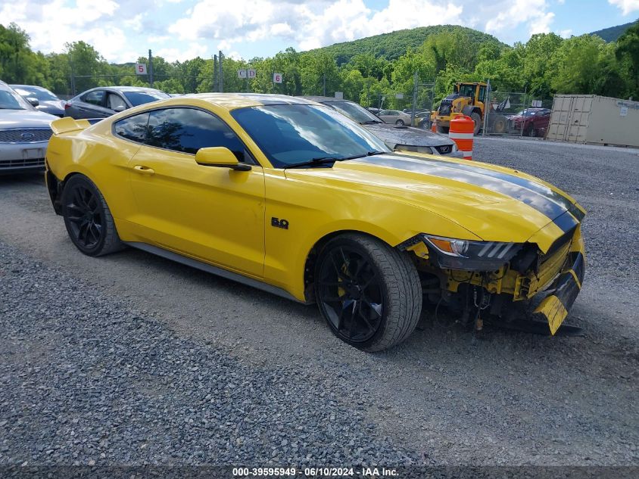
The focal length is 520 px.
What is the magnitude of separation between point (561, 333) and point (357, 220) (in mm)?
1528

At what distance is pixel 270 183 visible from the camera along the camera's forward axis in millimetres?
3535

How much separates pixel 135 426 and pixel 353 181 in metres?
1.87

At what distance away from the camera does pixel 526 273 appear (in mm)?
3030

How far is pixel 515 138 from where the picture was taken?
26.4 m

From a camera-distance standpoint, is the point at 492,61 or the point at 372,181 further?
the point at 492,61

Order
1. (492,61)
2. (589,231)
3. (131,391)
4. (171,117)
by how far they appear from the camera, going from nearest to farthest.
(131,391)
(171,117)
(589,231)
(492,61)

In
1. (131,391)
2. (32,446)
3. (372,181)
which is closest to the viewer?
(32,446)

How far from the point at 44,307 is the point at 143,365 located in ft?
4.12

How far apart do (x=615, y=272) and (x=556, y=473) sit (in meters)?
3.27

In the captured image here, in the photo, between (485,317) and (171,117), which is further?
(171,117)

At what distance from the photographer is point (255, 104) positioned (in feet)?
13.6

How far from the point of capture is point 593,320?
153 inches

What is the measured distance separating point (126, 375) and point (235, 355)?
0.64m

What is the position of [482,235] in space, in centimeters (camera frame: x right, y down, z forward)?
(89, -2, 286)

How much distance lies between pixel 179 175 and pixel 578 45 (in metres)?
58.1

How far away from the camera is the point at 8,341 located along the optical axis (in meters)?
3.33

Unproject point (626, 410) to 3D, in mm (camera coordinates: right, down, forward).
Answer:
(1618, 902, 2767)

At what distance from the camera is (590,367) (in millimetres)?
3218

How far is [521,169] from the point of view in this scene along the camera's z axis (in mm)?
11980

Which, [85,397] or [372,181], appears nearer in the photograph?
[85,397]

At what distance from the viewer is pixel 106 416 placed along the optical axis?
102 inches

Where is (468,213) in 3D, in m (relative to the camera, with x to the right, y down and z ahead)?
(0.84, -0.15, 2.98)
